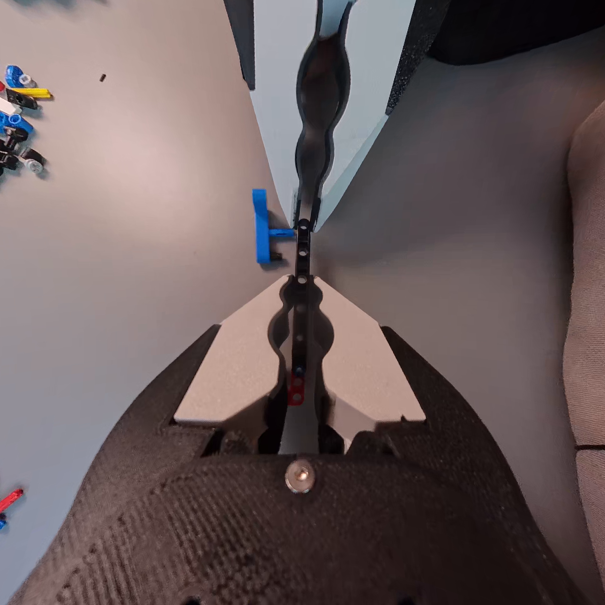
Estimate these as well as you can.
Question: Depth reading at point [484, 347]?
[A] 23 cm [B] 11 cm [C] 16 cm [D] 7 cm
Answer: C

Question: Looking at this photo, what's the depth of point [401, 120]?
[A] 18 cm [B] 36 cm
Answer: A

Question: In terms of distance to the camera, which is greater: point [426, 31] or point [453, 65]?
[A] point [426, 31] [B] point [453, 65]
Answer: B

